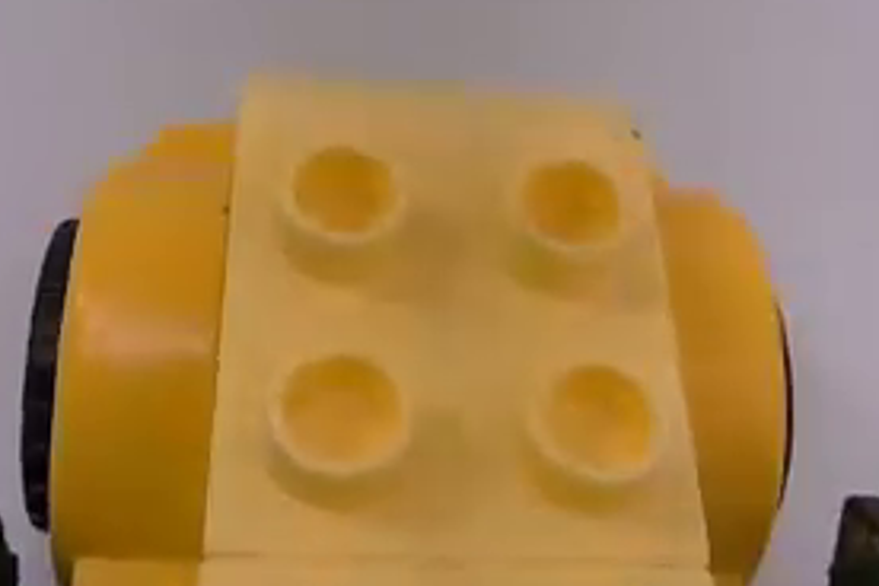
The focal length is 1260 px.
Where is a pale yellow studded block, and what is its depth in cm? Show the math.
Location: (447, 361)
Opposite edges: (223, 317), (671, 327)
Apparent size = sqrt((671 - 223)^2 + (327 - 317)^2) = 448 px
Real size ≈ 2.9 cm
Depth = focal length * real size / apparent size = 1260 * 2.9 / 448 = 8.2 cm
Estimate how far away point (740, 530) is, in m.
0.087
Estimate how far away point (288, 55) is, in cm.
15.1
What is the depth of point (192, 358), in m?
0.081
